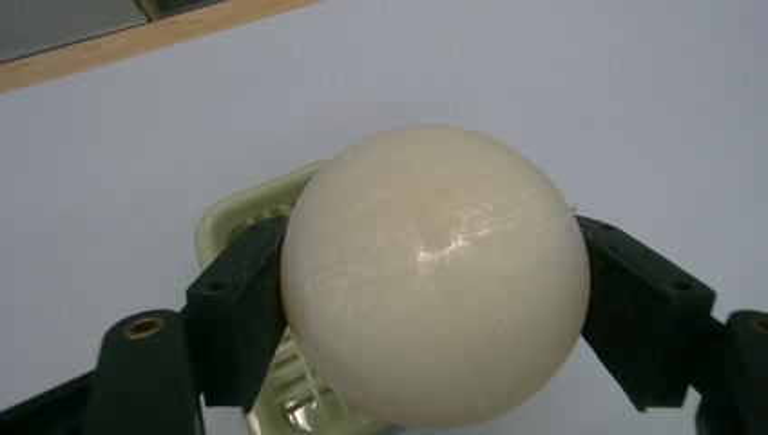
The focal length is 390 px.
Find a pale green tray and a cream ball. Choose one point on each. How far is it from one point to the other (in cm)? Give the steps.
Pale green tray: pixel (299, 406), depth ≈ 15.6 cm
Cream ball: pixel (435, 276), depth ≈ 6.9 cm
Gap in the image plane ≈ 7.8 cm
Depth gap = 15.6 − 6.9 = 8.7 cm
Straight-line distance = √(gap in the image plane² + depth gap²) = √(7.8² + 8.7²) = 11.7 cm
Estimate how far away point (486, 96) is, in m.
0.259
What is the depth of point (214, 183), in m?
0.230
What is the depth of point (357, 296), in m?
0.070
